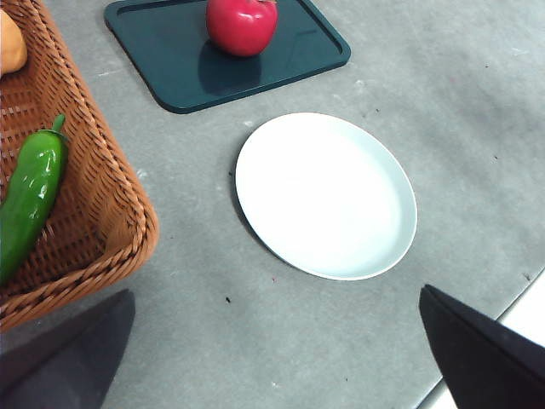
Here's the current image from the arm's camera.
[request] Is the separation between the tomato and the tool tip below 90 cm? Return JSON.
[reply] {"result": true}
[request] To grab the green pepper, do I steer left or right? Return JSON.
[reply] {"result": "left"}
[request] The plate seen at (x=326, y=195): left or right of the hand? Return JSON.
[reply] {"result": "right"}
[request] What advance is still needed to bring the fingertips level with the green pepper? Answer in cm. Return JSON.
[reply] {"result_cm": 15.5}
